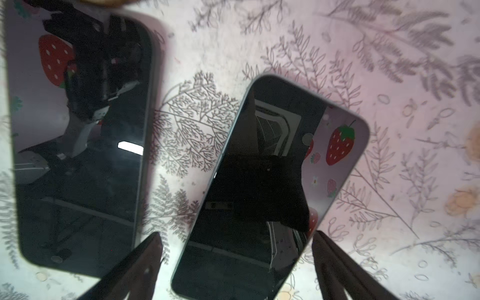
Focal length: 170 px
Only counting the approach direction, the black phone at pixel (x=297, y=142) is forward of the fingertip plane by 0.9 in.
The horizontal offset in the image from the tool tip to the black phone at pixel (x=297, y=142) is 1.4 in right.
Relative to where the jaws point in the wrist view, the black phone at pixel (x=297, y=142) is 1.8 in up.
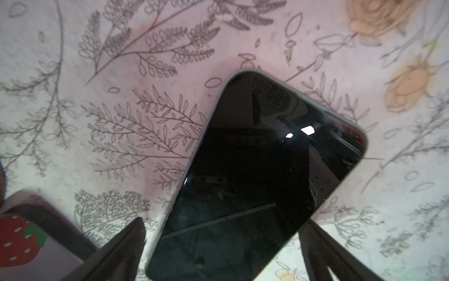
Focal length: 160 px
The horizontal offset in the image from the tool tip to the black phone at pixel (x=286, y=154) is 1.2 in right.
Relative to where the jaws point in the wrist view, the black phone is 1.8 in up.
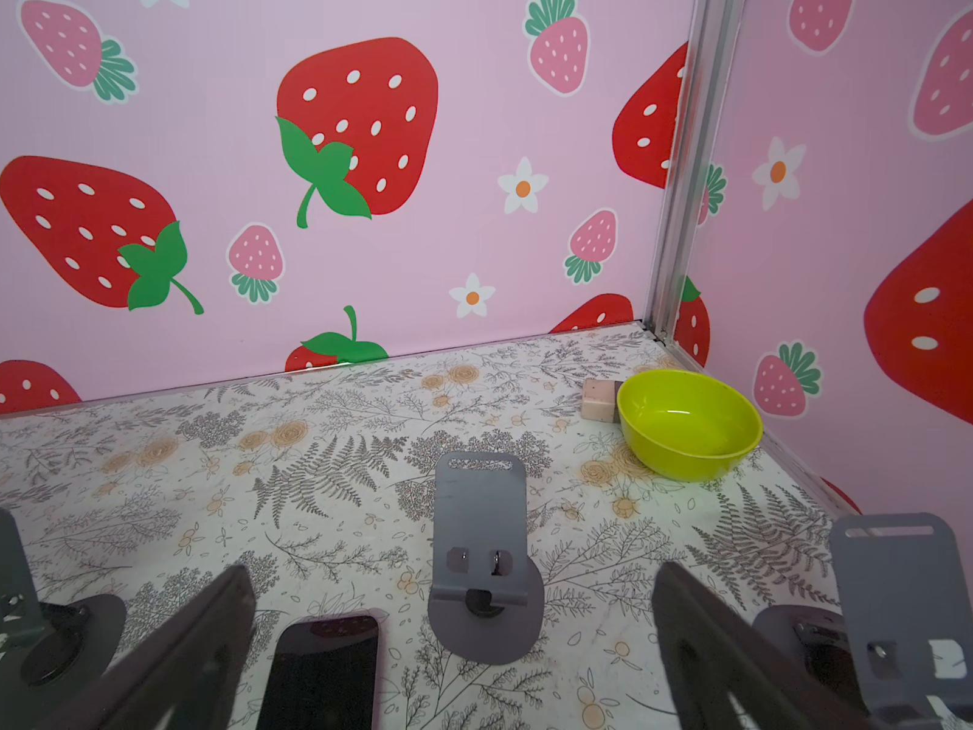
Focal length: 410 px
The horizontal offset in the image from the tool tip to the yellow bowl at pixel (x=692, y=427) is 9.3 in right.
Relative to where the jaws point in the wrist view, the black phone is 8.0 in down.
